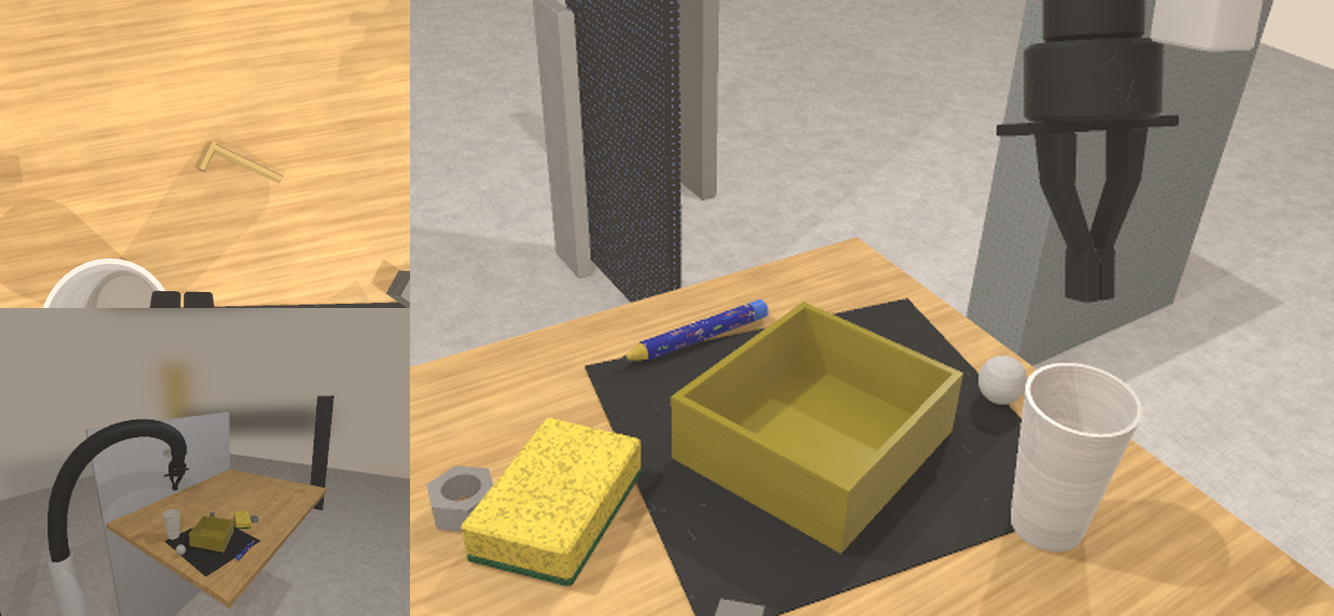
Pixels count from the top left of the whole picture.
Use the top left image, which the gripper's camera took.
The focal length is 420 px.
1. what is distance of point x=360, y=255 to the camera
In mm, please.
364 mm.
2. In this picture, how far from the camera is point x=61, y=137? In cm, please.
36.4 cm.
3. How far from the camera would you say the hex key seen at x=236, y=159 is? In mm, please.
367 mm.
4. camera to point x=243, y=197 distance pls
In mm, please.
367 mm.
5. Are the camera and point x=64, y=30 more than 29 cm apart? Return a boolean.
True
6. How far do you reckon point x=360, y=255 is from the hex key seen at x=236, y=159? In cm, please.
13.6 cm.
